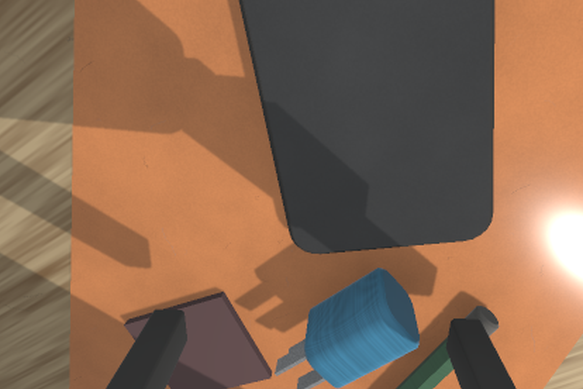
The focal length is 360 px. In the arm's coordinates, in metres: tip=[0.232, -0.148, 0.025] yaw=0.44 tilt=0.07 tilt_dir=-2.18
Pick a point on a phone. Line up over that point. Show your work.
Phone: at (368, 17)
Where the gripper would land: (321, 293)
Offset right in the image ≈ 0.011 m
Offset up in the image ≈ 0.109 m
Image right, in the arm's axes = (cos(yaw), sin(yaw)) = (cos(0.44), sin(0.44)) = (0.905, 0.426)
Image up, in the arm's axes = (-sin(yaw), cos(yaw)) = (-0.426, 0.905)
Move = offset right · image right + offset up · image up = 0.011 · (0.905, 0.426) + 0.109 · (-0.426, 0.905) = (-0.036, 0.103) m
Target = tip + move = (0.232, -0.148) + (-0.036, 0.103) = (0.196, -0.045) m
Distance to move = √((-0.036)² + 0.103²) = 0.109 m
Lined up to begin with (within 0.02 m)? 0.109 ≥ 0.02, so no
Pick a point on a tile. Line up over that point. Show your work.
Tile: at (211, 348)
Where the gripper would land: (321, 293)
Offset right in the image ≈ -0.048 m
Offset up in the image ≈ -0.034 m
Image right, in the arm's axes = (cos(yaw), sin(yaw)) = (cos(0.44), sin(0.44)) = (0.905, 0.426)
Image up, in the arm's axes = (-sin(yaw), cos(yaw)) = (-0.426, 0.905)
Move = offset right · image right + offset up · image up = -0.048 · (0.905, 0.426) + (-0.034) · (-0.426, 0.905) = (-0.029, -0.051) m
Target = tip + move = (0.232, -0.148) + (-0.029, -0.051) = (0.203, -0.199) m
Distance to move = √((-0.029)² + (-0.051)²) = 0.059 m
Lined up to begin with (within 0.02 m)? 0.059 ≥ 0.02, so no
